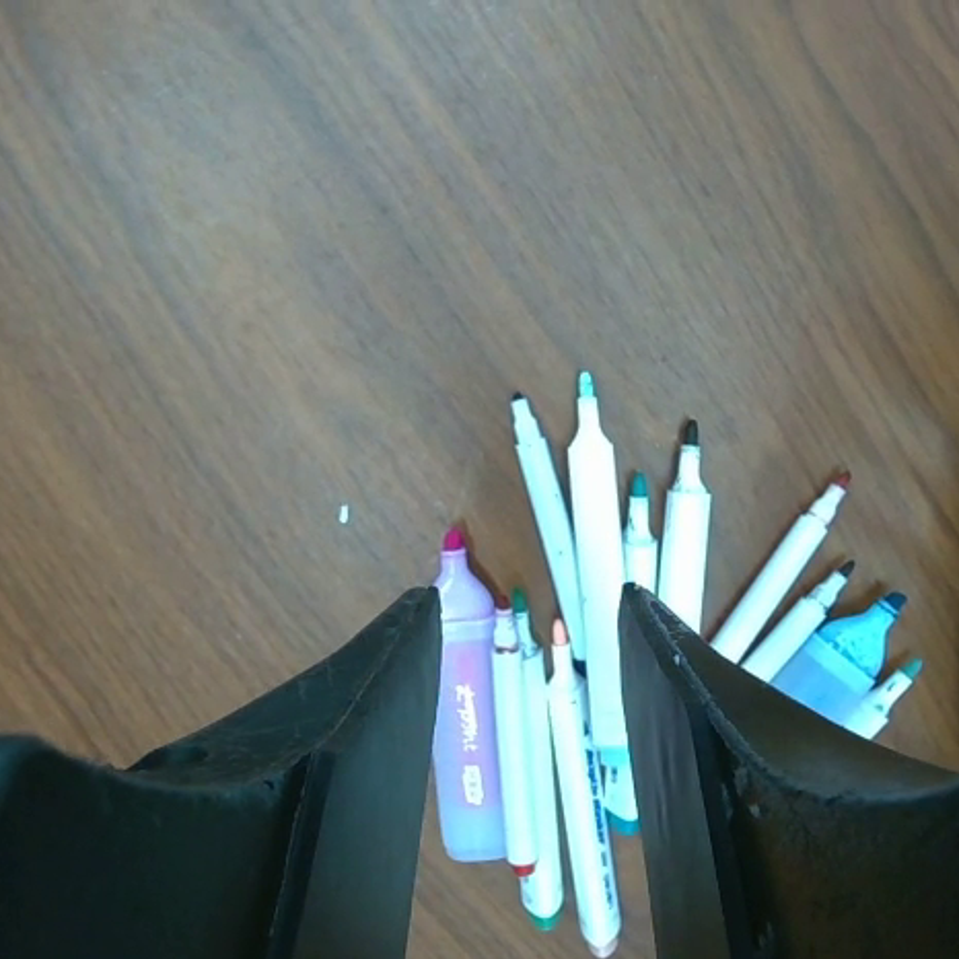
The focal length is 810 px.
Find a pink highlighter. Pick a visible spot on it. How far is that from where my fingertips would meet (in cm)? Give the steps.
Where the fingertips would meet: pixel (527, 604), depth: about 14.9 cm
Pink highlighter: pixel (466, 762), depth: about 23.9 cm
Ahead = object depth - fingertip depth = 23.9 - 14.9 = 9.0 cm
Right of the fingertips: about -1.9 cm
Down from the fingertips: about 5.8 cm
Distance = sqrt(ahead^2 + right^2 + down^2) = sqrt(9.0^2 + (-1.9)^2 + 5.8^2) = 10.9 cm
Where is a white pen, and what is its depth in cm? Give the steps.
Location: (529, 443)
Edges: (517, 393), (586, 641)
Span in pixels = sqrt((586 - 517)^2 + (641 - 393)^2) = 257 px
Actual span: about 7.4 cm
Depth = focal length * actual span / span in pixels = 810 * 7.4 / 257 = 23.3 cm
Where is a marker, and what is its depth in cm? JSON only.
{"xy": [780, 571], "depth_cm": 23.7}
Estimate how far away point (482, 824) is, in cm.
24.4
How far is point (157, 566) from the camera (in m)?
0.242
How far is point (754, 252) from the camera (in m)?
0.226
